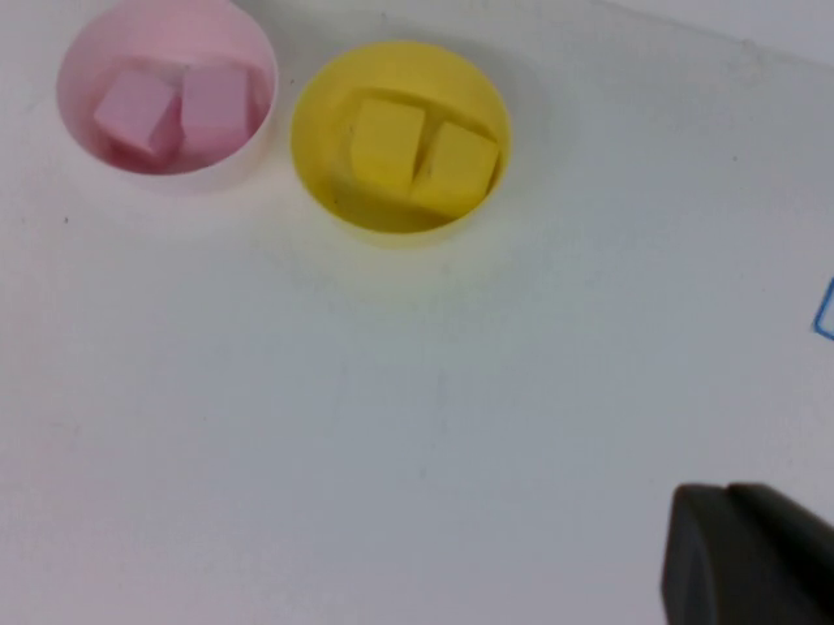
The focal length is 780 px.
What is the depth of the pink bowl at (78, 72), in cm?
42.0
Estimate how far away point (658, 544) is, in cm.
41.7
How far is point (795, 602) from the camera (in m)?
0.083
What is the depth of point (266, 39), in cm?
45.2
